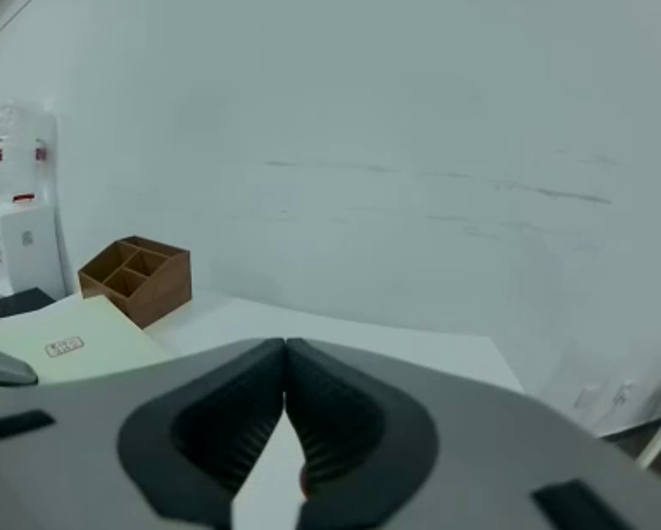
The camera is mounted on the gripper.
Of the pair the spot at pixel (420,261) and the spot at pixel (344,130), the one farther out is the spot at pixel (420,261).
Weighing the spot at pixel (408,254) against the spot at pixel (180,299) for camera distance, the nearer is the spot at pixel (180,299).
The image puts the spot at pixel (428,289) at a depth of 711mm.
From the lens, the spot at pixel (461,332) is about 743mm away.
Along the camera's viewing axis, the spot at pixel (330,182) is 643mm out.
